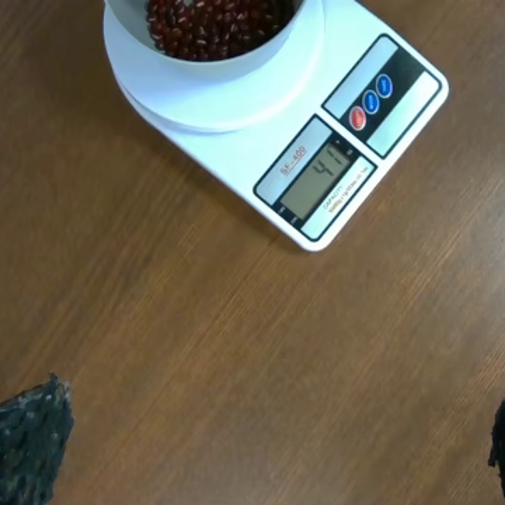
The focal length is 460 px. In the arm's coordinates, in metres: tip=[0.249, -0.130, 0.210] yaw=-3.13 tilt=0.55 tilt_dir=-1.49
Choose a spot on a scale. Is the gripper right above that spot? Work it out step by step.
Scale: pixel (299, 131)
Spot straight below the gripper: (301, 333)
Error right in the image ≈ -0.002 m
Error up in the image ≈ 0.135 m
Image right, in the arm's axes = (cos(yaw), sin(yaw)) = (cos(-3.13), sin(-3.13)) = (-1.000, -0.012)
Image up, in the arm's axes = (-sin(yaw), cos(yaw)) = (0.012, -1.000)
Move = error right × image right + error up × image up = -0.002 × (-1.000, -0.012) + 0.135 × (0.012, -1.000) = (0.004, -0.135) m
Goal = tip + move = (0.249, -0.130) + (0.004, -0.135) = (0.253, -0.265) m
Distance to move = √(0.004² + (-0.135)²) = 0.135 m
Lined up (within 0.02 m)? 0.135 ≥ 0.02, so no
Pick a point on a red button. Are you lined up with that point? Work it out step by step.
Red button: pixel (359, 118)
Spot straight below the gripper: (301, 333)
Error right in the image ≈ 0.039 m
Error up in the image ≈ 0.145 m
Image right, in the arm's axes = (cos(yaw), sin(yaw)) = (cos(-3.13), sin(-3.13)) = (-1.000, -0.012)
Image up, in the arm's axes = (-sin(yaw), cos(yaw)) = (0.012, -1.000)
Move = error right × image right + error up × image up = 0.039 × (-1.000, -0.012) + 0.145 × (0.012, -1.000) = (-0.037, -0.145) m
Goal = tip + move = (0.249, -0.130) + (-0.037, -0.145) = (0.212, -0.275) m
Distance to move = √((-0.037)² + (-0.145)²) = 0.150 m
Lined up (within 0.02 m)? 0.150 ≥ 0.02, so no
